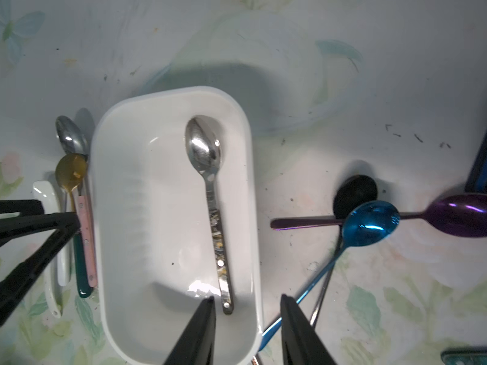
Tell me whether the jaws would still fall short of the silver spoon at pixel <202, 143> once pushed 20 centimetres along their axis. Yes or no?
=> no
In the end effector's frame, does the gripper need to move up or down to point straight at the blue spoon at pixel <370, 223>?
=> down
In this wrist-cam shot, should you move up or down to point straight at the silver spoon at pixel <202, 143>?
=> up
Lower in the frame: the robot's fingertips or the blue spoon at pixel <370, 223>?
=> the robot's fingertips
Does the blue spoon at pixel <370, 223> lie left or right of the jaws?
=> right
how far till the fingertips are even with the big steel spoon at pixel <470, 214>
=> approx. 9.8 centimetres
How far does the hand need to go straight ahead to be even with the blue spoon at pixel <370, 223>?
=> approx. 10.1 centimetres
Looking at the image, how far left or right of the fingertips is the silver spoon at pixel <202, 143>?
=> left 4.3 centimetres
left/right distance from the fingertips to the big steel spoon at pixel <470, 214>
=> right 21.2 centimetres
